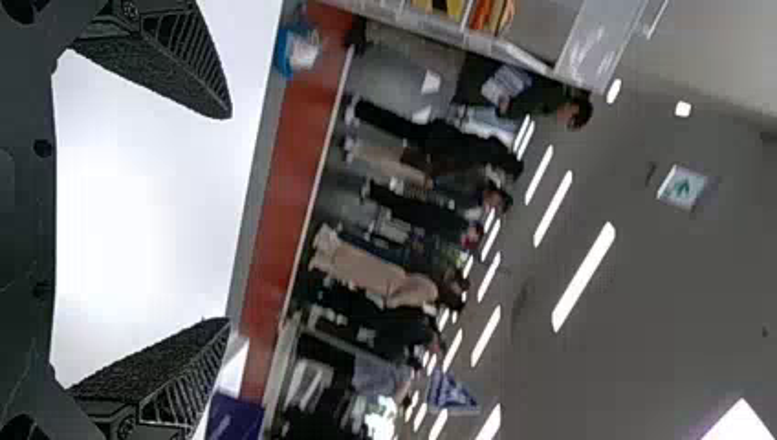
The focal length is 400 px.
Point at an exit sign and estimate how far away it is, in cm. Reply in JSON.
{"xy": [684, 187], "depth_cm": 272.4}
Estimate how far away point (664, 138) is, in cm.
367.1
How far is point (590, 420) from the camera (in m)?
3.08
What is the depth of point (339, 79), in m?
3.05
